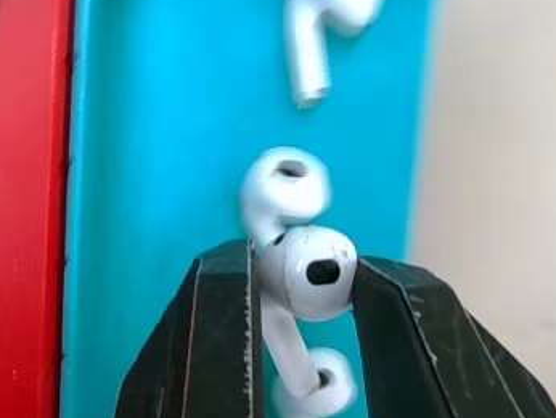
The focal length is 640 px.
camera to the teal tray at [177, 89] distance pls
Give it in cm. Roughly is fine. ~13 centimeters
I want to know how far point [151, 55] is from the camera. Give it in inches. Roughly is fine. ~5 inches
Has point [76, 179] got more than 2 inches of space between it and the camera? yes
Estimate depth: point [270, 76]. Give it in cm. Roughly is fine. ~13 centimeters
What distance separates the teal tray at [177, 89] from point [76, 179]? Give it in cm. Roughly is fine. ~4 centimeters
